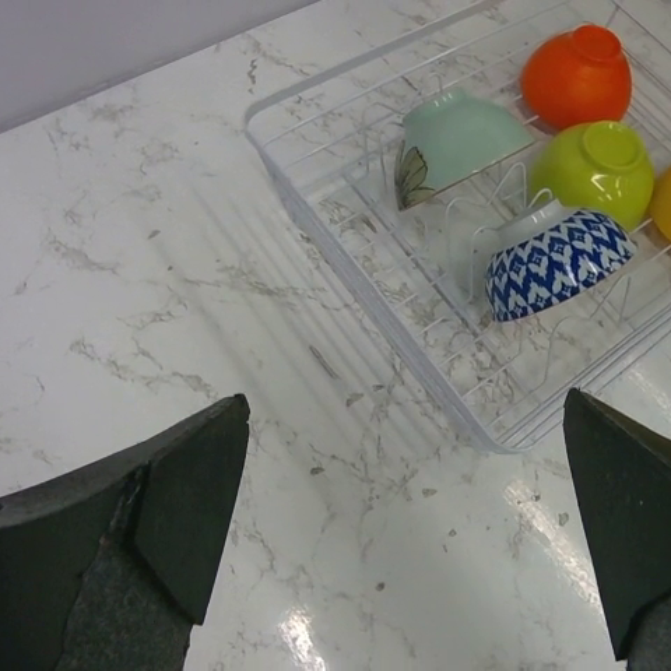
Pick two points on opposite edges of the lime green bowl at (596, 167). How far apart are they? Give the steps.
Real span ~ 9.7 cm
Opposite edges: (545, 149), (653, 186)
Apparent span = sqrt((653 - 545)**2 + (186 - 149)**2) = 114 px
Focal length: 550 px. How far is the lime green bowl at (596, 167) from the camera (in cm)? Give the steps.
Distance from the camera = focal length * real span / apparent span = 550 * 9.7 / 114 = 46.8 cm
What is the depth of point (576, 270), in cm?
35.0
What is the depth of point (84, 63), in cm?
49.9
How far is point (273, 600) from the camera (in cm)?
37.4
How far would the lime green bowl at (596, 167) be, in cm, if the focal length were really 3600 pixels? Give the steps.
Distance from the camera = focal length * real span / apparent span = 3600 * 9.7 / 114 = 306.3 cm
